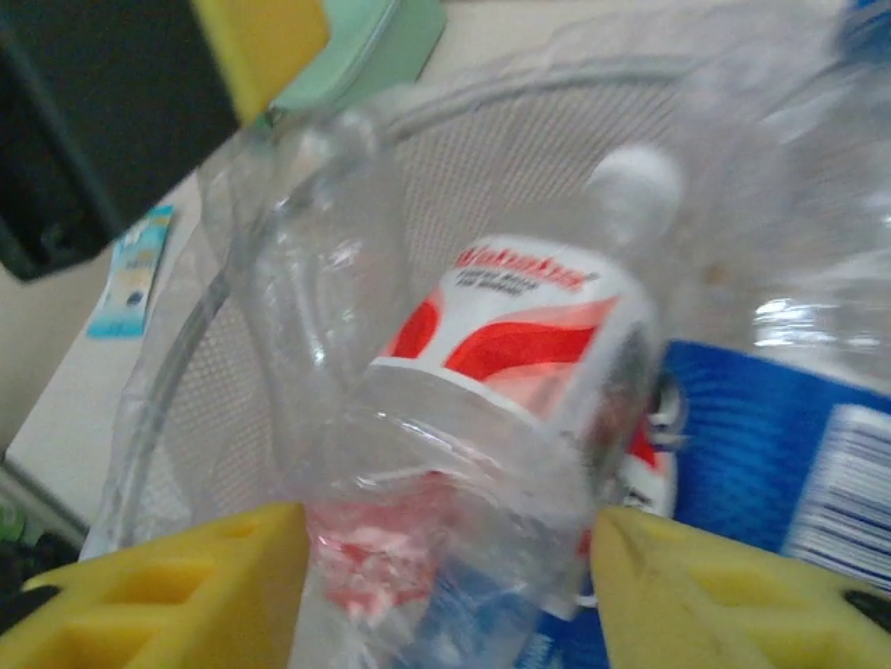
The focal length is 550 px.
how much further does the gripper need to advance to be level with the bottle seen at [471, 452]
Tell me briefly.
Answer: 2.6 cm ahead.
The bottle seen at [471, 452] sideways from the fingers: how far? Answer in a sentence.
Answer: That's 0.5 cm right.
